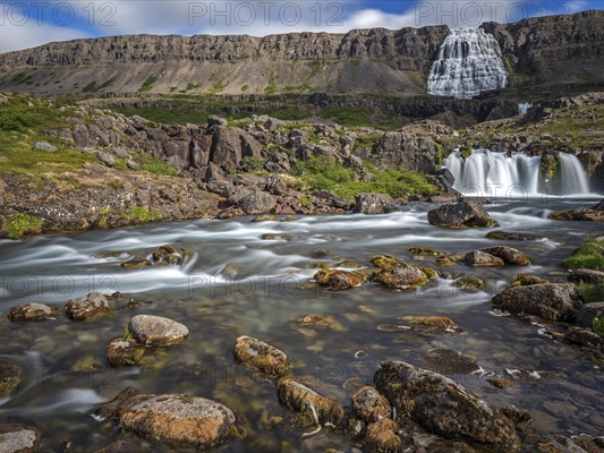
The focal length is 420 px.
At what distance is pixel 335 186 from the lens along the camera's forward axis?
116 feet

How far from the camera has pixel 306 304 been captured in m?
11.2

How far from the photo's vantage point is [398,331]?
9233mm

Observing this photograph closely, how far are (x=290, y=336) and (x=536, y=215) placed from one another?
2534 cm

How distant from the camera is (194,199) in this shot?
27.5 meters

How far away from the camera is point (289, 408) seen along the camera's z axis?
6335mm

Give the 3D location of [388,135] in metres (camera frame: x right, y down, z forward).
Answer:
(9.62, -10.20, 46.82)

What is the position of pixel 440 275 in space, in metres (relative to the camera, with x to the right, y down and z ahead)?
(4.38, 1.56, 13.29)

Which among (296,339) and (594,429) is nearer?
(594,429)

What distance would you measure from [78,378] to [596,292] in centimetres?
1109

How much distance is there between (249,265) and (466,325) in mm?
8513

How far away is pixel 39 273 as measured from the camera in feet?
48.8

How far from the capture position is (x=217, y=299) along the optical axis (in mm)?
11843

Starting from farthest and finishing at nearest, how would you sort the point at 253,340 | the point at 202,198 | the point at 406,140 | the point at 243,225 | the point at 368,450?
1. the point at 406,140
2. the point at 202,198
3. the point at 243,225
4. the point at 253,340
5. the point at 368,450

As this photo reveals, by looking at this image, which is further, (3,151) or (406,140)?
(406,140)

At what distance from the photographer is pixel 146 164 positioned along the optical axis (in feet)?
103

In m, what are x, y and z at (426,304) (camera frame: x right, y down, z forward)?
(3.27, 2.04, 11.00)

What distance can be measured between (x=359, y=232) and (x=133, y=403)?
17511 millimetres

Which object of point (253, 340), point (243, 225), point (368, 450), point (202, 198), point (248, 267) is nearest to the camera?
point (368, 450)

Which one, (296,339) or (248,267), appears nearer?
(296,339)

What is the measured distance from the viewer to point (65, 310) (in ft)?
34.3

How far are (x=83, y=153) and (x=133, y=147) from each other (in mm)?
6125

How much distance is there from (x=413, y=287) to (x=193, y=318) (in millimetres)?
6310
